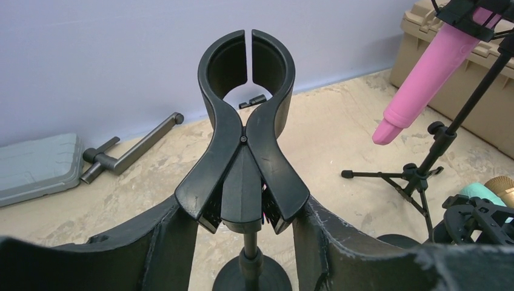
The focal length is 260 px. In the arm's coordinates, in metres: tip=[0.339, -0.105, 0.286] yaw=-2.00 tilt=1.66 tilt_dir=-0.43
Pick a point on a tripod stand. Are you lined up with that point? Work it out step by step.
Tripod stand: pixel (416, 174)
Going straight down, the gripper lands at: (246, 190)
Offset right in the picture ≈ 0.256 m
Offset up in the picture ≈ 0.181 m
Picture right, in the arm's axes = (cos(yaw), sin(yaw)) = (cos(-2.00), sin(-2.00)) = (-0.416, -0.909)
Picture up, in the arm's axes = (-sin(yaw), cos(yaw)) = (0.909, -0.416)
Move = offset right × picture right + offset up × picture up = 0.256 × (-0.416, -0.909) + 0.181 × (0.909, -0.416) = (0.058, -0.308) m
Goal = tip + move = (0.339, -0.105) + (0.058, -0.308) = (0.397, -0.413) m
Length of the move = √(0.058² + (-0.308)²) = 0.313 m
Lined up (within 0.02 m)? 0.313 ≥ 0.02, so no
